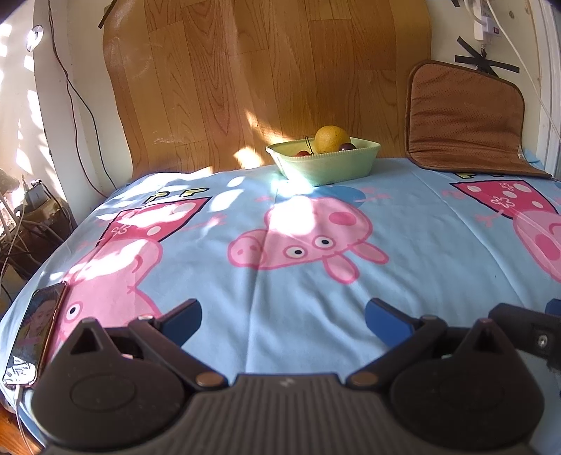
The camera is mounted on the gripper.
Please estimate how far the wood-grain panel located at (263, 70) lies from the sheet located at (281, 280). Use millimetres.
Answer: 463 millimetres.
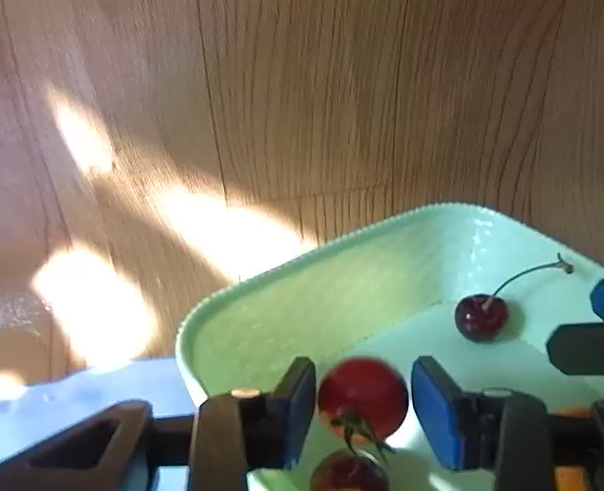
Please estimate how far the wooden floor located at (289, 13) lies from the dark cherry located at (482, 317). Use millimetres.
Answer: 162 millimetres.
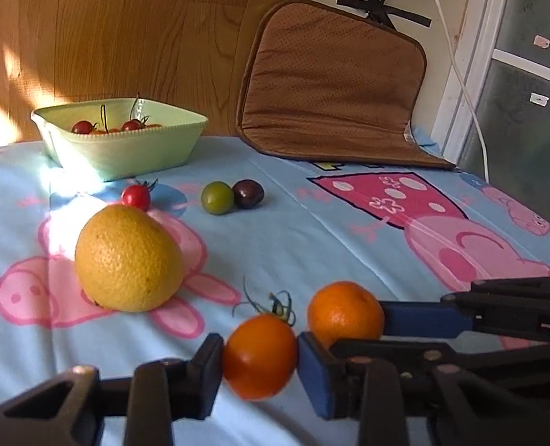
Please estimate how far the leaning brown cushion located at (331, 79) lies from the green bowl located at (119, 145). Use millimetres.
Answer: 419 millimetres.
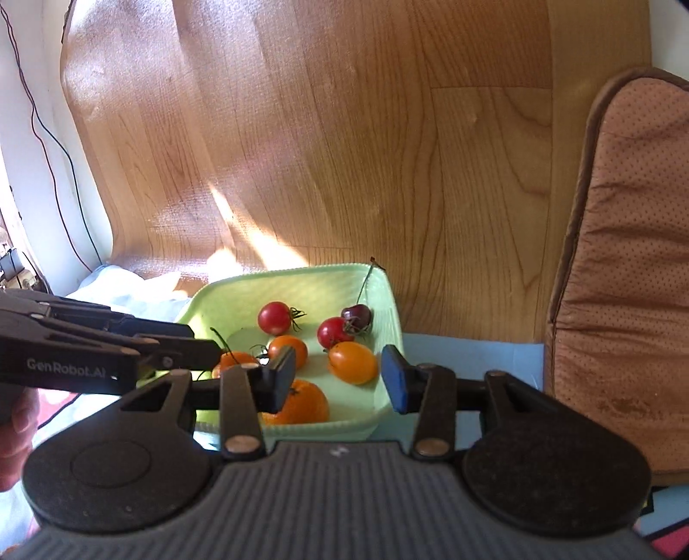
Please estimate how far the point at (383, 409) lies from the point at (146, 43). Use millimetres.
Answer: 438 millimetres.
